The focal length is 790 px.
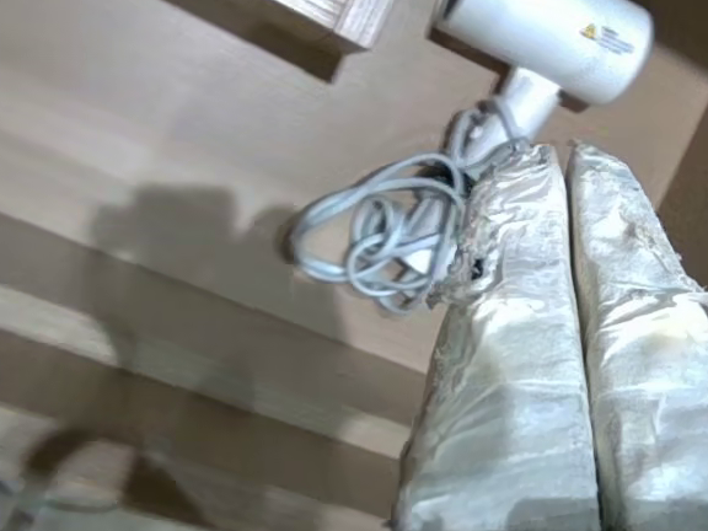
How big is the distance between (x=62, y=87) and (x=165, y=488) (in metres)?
0.23

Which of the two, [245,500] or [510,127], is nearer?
[245,500]

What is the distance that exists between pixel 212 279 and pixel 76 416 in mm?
159

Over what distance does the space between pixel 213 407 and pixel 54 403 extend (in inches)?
2.86

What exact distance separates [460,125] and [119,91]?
0.626ft

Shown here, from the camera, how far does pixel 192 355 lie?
38.8 centimetres

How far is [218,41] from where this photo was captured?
0.45m

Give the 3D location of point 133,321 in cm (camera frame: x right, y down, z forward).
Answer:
(-10.0, 2.5, 39.2)

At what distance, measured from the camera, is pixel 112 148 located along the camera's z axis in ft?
1.49

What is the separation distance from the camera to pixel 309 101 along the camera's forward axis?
1.528 feet

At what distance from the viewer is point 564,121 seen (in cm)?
49.3

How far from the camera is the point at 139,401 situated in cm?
35.9

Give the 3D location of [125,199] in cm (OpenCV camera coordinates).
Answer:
(-12.3, -3.7, 46.1)

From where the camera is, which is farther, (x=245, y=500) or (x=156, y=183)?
(x=156, y=183)

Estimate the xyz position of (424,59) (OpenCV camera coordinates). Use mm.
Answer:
(43, -125, 473)

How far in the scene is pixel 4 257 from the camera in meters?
0.40

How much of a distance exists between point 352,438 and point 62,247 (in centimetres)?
18.3

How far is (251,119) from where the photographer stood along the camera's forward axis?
1.516 feet

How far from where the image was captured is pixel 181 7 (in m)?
0.44

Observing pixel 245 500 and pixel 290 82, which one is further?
pixel 290 82
